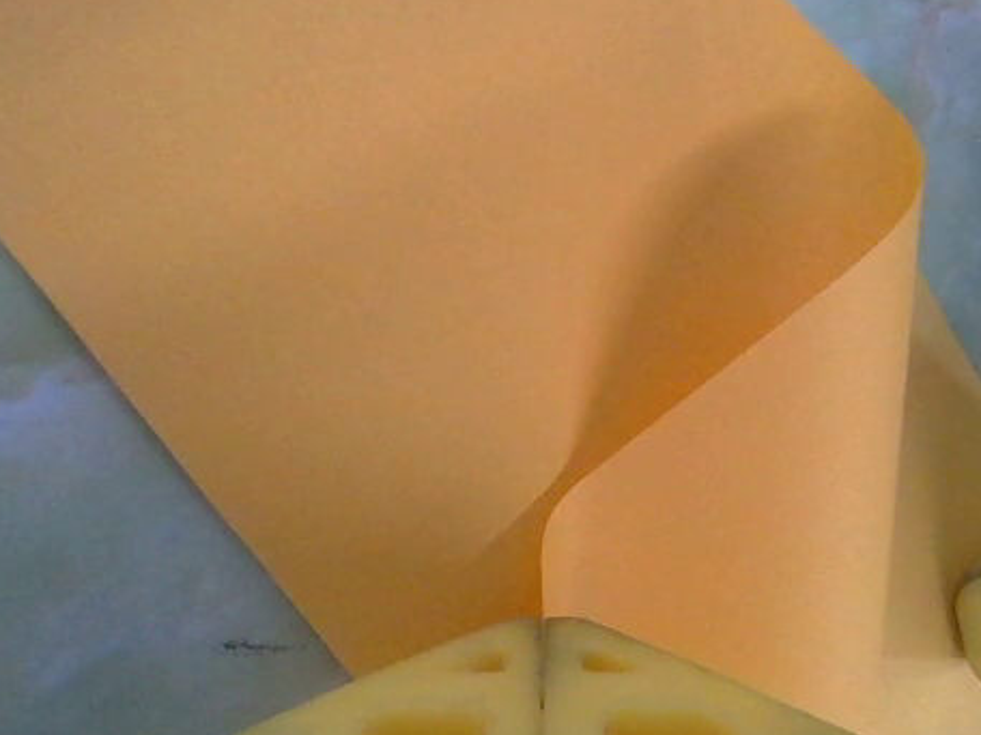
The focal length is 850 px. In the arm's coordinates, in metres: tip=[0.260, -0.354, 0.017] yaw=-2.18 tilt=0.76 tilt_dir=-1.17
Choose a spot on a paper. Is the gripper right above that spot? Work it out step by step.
Paper: at (431, 166)
Going straight down, the gripper lands at: (535, 608)
Offset right in the image ≈ -0.014 m
Offset up in the image ≈ 0.050 m
Image right, in the arm's axes = (cos(yaw), sin(yaw)) = (cos(-2.18), sin(-2.18)) = (-0.572, -0.820)
Image up, in the arm's axes = (-sin(yaw), cos(yaw)) = (0.820, -0.572)
Move = offset right · image right + offset up · image up = -0.014 · (-0.572, -0.820) + 0.050 · (0.820, -0.572) = (0.049, -0.017) m
New position = tip + move = (0.260, -0.354) + (0.049, -0.017) = (0.309, -0.371) m
Length of the move = √(0.049² + (-0.017)²) = 0.052 m
Lined up (within 0.02 m)? 0.052 ≥ 0.02, so no
